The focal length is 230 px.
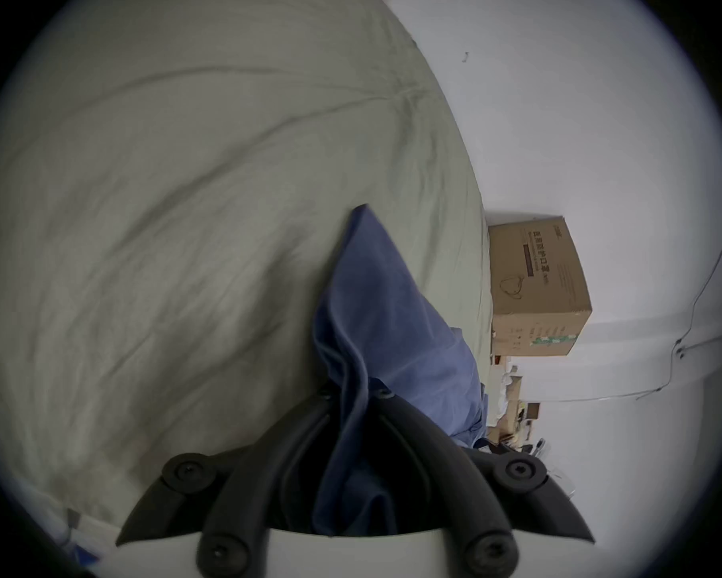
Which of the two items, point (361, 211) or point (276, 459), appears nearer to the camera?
point (276, 459)

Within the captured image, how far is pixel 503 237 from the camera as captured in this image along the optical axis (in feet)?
3.591

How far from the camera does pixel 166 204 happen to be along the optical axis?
46 millimetres

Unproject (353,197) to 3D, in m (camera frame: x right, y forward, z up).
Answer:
(-0.004, 0.125, 0.053)

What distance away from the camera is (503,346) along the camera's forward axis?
1.093 meters

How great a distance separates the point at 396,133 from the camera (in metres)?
0.181

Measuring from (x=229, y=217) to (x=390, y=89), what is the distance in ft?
0.805

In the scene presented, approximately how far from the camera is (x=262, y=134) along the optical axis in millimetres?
71

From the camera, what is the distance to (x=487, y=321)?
69.4cm

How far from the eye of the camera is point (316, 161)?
9.9cm

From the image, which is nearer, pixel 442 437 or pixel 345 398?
pixel 442 437

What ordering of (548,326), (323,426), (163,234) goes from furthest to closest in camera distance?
(548,326), (323,426), (163,234)

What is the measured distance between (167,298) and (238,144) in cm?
5.9

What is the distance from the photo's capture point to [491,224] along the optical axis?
1.183 metres

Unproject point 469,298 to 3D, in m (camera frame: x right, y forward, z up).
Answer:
(0.216, 0.419, -0.020)

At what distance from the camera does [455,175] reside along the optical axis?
1.350ft

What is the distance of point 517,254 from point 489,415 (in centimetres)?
79.9

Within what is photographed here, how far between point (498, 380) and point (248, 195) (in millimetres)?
1123

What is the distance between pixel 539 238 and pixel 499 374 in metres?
0.739

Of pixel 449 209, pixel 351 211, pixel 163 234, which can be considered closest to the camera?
pixel 163 234

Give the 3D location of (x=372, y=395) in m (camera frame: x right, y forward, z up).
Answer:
(0.005, 0.087, -0.044)

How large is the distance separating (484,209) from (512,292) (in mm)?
516

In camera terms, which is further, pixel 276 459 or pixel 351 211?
pixel 351 211
